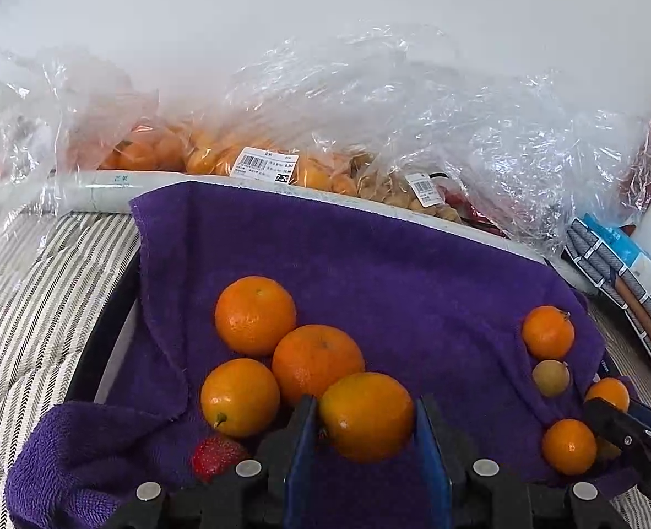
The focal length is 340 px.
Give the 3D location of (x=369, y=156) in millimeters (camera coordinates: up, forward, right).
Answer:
(112, 338, 43)

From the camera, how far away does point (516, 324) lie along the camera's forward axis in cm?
22.7

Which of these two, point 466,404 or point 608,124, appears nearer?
point 466,404

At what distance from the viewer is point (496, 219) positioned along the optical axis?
307mm

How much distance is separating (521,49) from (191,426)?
503 millimetres

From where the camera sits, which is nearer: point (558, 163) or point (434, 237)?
point (434, 237)

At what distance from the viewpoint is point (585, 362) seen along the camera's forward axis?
199 mm

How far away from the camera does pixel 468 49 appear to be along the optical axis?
324 mm

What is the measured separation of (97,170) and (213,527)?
10.61 inches

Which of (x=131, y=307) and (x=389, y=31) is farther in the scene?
(x=389, y=31)

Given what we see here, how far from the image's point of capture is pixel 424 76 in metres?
0.330

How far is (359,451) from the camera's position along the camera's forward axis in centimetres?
9.9

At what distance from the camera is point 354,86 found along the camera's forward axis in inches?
12.99

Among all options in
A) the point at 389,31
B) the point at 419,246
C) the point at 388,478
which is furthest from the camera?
the point at 389,31

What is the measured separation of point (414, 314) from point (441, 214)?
5.69 inches

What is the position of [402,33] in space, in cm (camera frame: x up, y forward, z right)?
(26.7, 31.4, 7.6)

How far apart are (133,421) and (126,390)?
0.020 meters

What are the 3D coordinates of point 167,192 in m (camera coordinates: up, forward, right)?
(0.050, 0.202, -0.104)

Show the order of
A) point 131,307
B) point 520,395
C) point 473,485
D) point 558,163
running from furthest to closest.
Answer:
point 558,163 > point 520,395 > point 131,307 > point 473,485

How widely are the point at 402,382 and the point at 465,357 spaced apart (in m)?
0.052

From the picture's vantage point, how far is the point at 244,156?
0.302 m

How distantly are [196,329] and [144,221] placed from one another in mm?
70

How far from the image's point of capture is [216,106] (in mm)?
320
